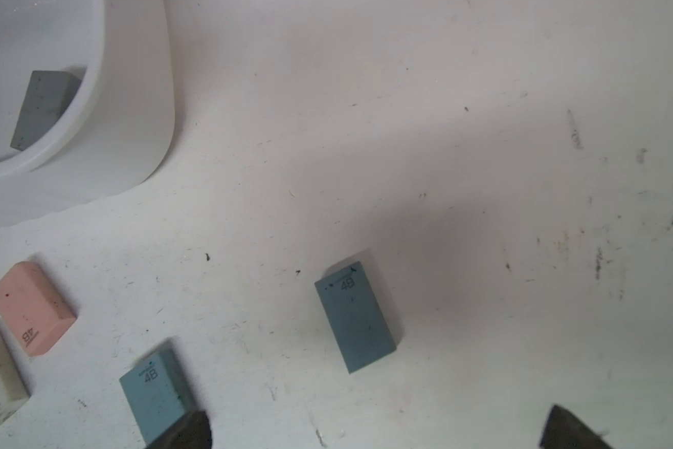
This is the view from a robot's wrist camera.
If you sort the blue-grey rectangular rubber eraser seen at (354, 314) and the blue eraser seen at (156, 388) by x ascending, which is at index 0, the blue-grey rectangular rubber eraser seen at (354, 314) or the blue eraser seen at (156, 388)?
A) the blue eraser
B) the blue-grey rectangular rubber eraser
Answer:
A
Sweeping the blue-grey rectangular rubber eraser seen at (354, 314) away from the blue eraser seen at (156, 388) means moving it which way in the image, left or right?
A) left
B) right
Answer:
B
